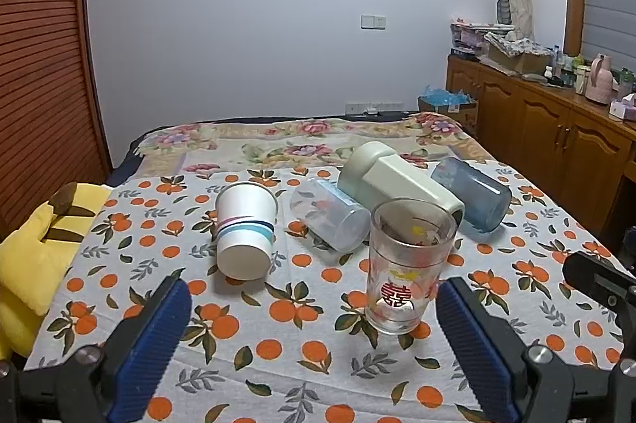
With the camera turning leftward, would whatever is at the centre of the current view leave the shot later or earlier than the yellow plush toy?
earlier
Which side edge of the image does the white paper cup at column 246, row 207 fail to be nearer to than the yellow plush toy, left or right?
left
